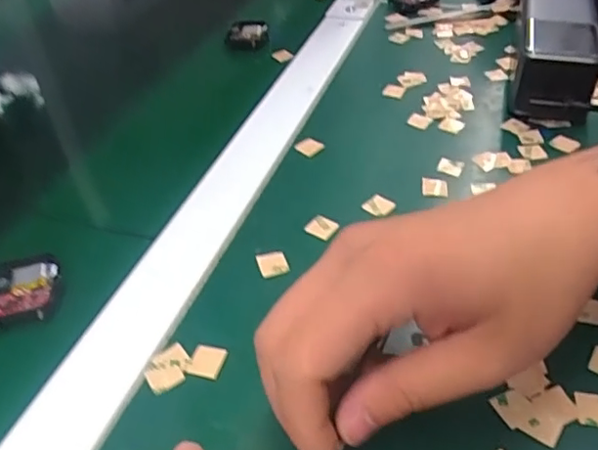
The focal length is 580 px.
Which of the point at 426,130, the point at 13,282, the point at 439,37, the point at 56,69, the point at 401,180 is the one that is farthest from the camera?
the point at 56,69

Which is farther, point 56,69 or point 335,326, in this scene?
point 56,69

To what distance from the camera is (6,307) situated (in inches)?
12.09

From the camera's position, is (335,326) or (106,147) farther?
(106,147)

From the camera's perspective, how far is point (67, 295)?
1489mm

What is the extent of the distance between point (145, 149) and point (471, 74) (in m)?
0.56

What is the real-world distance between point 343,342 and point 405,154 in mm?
241

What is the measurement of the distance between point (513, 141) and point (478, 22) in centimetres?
19.3

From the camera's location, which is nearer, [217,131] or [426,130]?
[426,130]

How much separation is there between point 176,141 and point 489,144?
57.1 cm

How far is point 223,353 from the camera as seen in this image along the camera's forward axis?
0.28 meters

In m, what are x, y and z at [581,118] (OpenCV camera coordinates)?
(0.198, -0.074, 0.408)

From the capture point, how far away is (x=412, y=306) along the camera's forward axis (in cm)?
18.5

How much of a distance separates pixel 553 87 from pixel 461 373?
0.27 m

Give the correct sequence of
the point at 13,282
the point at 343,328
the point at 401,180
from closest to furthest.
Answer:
the point at 343,328, the point at 13,282, the point at 401,180

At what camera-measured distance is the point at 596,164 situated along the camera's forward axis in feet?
0.75

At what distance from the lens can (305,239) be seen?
340 millimetres

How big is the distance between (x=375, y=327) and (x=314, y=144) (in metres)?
0.24

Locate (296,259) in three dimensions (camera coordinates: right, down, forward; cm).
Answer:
(-0.1, 1.9, 32.7)

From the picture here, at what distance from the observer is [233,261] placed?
33.1 centimetres

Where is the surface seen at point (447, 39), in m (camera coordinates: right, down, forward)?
(0.135, -0.168, 0.530)

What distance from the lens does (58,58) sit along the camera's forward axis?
81.6 cm

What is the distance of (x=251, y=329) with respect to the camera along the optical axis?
0.29 meters
